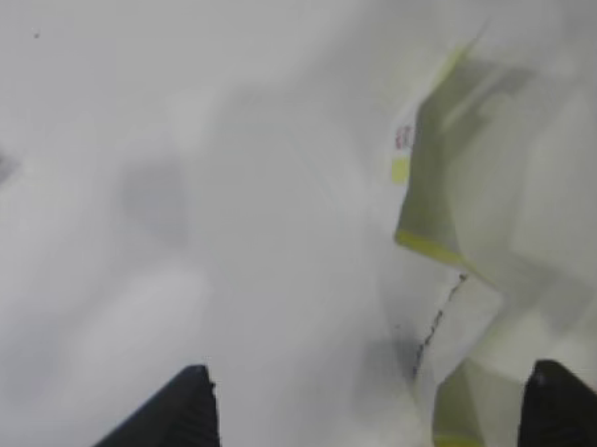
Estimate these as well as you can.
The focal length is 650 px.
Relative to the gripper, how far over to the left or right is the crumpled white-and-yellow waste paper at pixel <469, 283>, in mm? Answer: right by 26 millimetres
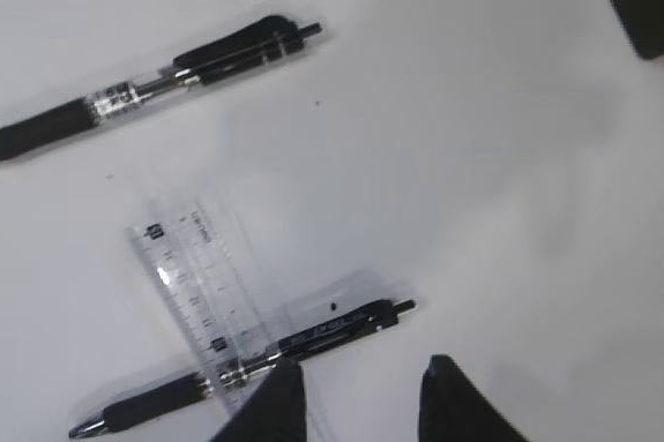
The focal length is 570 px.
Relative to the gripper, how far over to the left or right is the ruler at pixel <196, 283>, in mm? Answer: left by 60 millimetres
